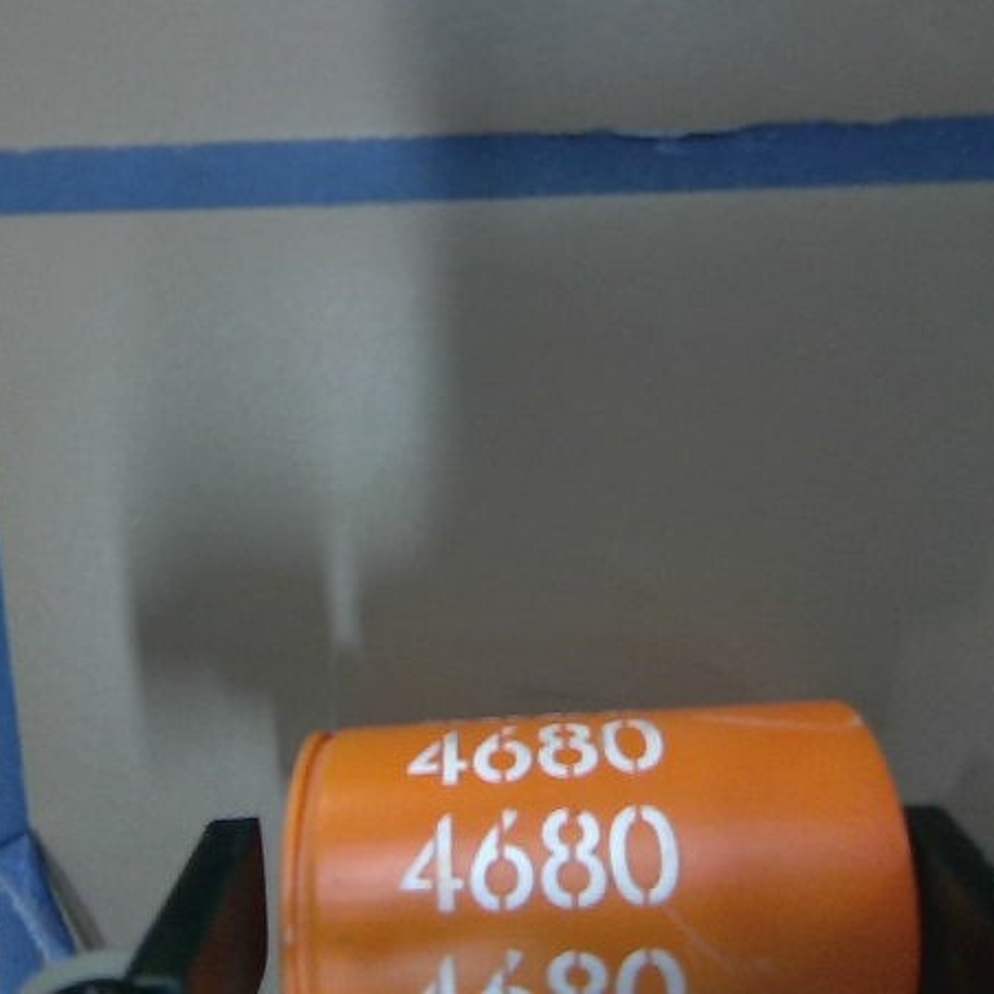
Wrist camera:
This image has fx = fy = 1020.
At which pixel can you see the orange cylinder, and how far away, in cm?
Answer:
590,865, 12.5 centimetres
